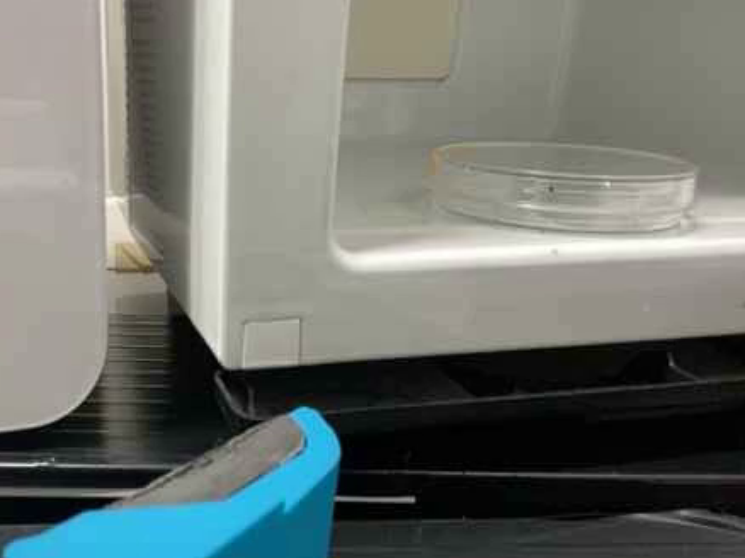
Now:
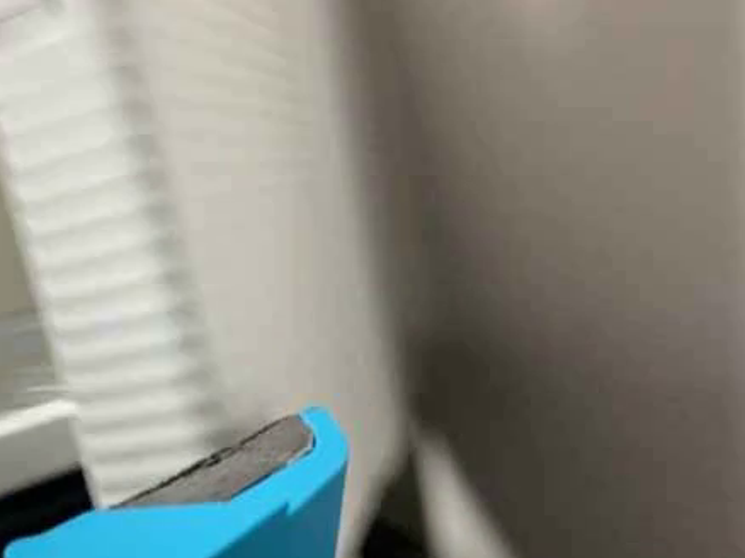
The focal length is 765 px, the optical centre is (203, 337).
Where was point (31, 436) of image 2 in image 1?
[536, 289]
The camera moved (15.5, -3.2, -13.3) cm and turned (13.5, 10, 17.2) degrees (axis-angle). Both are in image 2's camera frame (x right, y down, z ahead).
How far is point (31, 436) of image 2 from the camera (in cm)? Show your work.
Same point in image 1: (536, 289)
Lens distortion: small
Without the rotation = (536, 289) rotated by (-13.5, -10, -17.2) degrees = (387, 394)
Shift in x = 387 − 31 = 356 px
Pixels from centre = 387 − 203 = 184 px
Depth = (focal length × move right − pixels from centre × move ahead) / shift = (765 × 15.5 − 184 × (-13.3)) / 356 = (11857.5 − (-2447.2)) / 356 = 14304.7 / 356 = 40.2 cm
